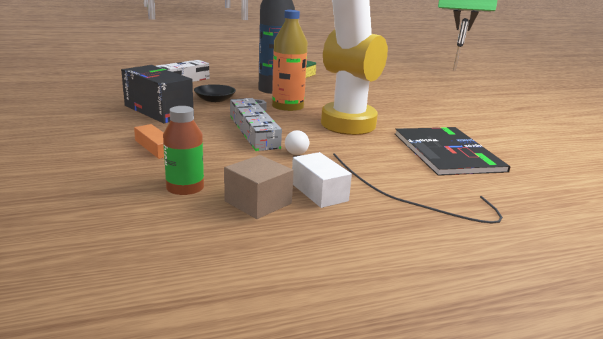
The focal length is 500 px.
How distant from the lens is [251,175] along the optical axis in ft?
2.04

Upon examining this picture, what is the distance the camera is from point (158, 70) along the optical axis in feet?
3.20

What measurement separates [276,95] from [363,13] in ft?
0.89

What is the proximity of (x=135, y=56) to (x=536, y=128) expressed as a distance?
1046 millimetres

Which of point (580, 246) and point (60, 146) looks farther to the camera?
point (60, 146)

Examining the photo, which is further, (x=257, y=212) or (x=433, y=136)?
(x=433, y=136)

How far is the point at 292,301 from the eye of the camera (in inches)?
19.17

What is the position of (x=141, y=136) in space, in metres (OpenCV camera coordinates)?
(-0.259, -0.053, 0.810)

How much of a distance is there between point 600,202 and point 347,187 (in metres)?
0.37

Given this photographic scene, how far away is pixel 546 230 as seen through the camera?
2.098ft

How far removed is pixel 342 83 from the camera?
0.91m

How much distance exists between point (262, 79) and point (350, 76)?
29.9cm

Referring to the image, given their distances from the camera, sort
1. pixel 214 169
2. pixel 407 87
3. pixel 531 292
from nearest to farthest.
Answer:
pixel 531 292 → pixel 214 169 → pixel 407 87

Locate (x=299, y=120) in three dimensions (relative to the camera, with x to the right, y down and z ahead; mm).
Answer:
(-5, -97, 980)

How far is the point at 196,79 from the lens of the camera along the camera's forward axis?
1.20m

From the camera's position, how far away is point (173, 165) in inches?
25.83

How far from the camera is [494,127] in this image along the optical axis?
39.50 inches
